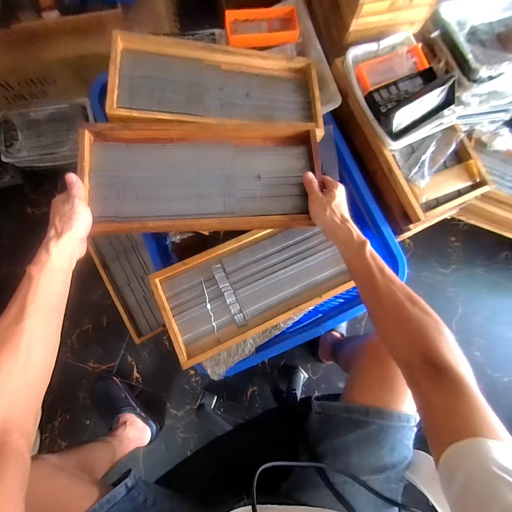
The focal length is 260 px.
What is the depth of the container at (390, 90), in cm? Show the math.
Edges: (384, 39), (428, 136)
Real span ≈ 24.2 cm
Span in the image = √((428 − 384)² + (136 − 39)²) = 107 px
Depth = focal length × real span / span in the image = 260 × 24.2 / 107 = 58.8 cm
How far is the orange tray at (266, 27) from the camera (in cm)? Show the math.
Edges: (225, 31), (298, 24)
Real span ≈ 17.4 cm
Span in the image = √((298 − 225)² + (31 − 24)²) = 73 px
Depth = focal length × real span / span in the image = 260 × 17.4 / 73 = 62.0 cm
